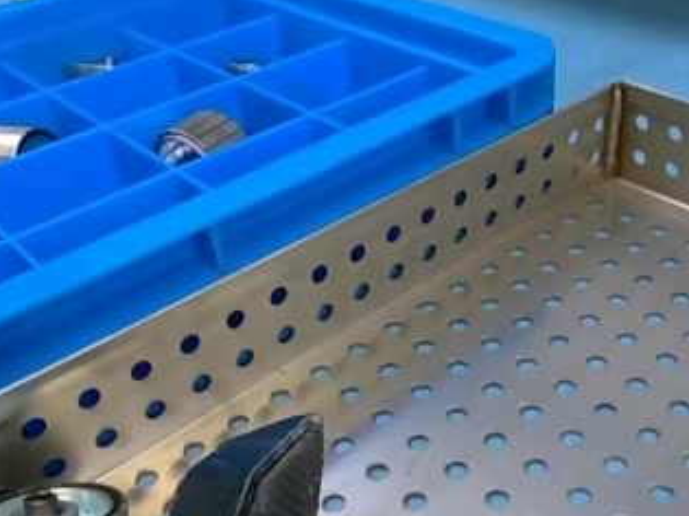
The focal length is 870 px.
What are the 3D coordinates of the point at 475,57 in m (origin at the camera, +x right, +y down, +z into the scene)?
(0.051, -0.076, 0.338)

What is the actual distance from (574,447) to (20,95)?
0.29 meters

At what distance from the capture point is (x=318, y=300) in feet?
0.87

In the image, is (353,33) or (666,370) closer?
(666,370)

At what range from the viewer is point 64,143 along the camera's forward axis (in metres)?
0.33

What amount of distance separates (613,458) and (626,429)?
0.035ft

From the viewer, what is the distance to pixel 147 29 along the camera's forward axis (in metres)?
0.44

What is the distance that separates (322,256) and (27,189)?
12.3 centimetres

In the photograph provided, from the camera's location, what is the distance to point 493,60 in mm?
330

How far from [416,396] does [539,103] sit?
0.12m

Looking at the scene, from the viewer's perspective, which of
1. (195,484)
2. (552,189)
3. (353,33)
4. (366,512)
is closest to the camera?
(195,484)

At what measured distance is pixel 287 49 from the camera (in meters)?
0.42

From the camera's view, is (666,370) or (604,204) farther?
(604,204)

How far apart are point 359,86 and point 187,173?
0.12m

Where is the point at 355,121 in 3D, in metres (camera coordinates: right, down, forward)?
(0.005, -0.051, 0.339)

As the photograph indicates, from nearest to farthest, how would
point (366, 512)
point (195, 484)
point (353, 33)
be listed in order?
1. point (195, 484)
2. point (366, 512)
3. point (353, 33)

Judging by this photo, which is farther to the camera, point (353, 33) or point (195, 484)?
point (353, 33)

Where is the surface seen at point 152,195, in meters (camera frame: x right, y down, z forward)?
(-0.062, -0.020, 0.296)

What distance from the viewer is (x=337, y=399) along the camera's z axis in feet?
0.82

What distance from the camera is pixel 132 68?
0.39 metres

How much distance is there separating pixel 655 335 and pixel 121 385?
154 mm

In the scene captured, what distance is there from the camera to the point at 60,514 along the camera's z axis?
0.19 metres

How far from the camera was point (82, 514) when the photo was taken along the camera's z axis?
196 mm
